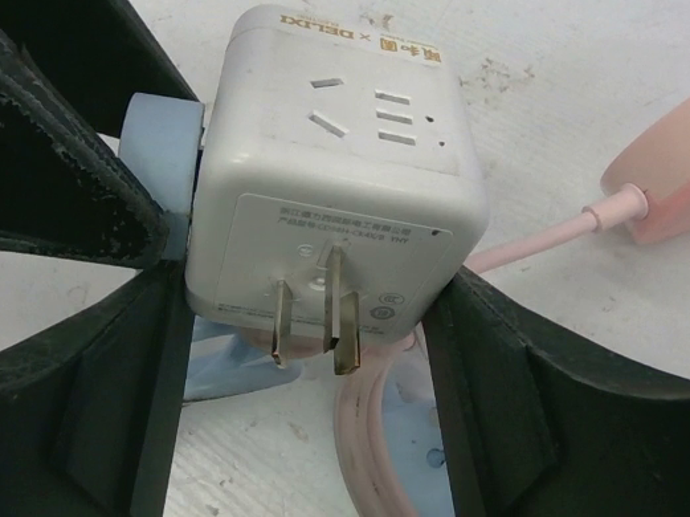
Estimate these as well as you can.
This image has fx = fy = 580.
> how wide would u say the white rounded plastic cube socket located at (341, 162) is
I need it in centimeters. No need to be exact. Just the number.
5
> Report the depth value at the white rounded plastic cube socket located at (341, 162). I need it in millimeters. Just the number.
105
